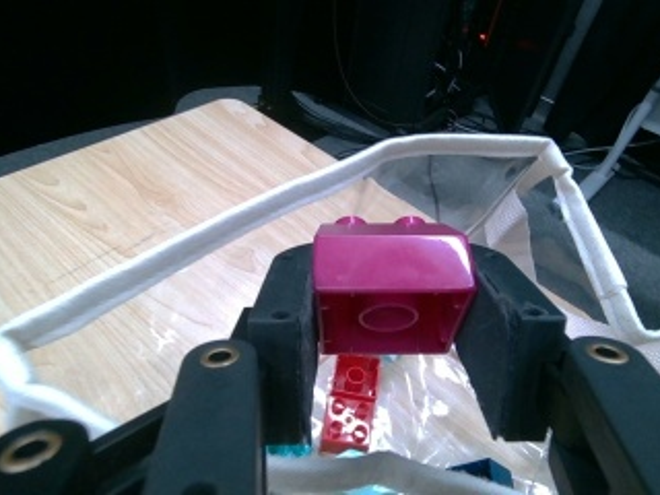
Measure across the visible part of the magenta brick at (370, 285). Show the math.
Real span ≈ 3.2 cm
Opposite edges: (314, 285), (475, 285)
Apparent span = 475 - 314 = 161 px
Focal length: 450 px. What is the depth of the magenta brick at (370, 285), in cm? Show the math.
Depth = focal length * real span / apparent span = 450 * 3.2 / 161 = 8.9 cm
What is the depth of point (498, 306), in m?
0.079
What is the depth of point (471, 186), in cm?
21.6
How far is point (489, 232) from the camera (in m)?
0.240
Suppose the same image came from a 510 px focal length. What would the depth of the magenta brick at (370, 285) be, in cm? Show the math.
Depth = focal length * real span / apparent span = 510 * 3.2 / 161 = 10.1 cm
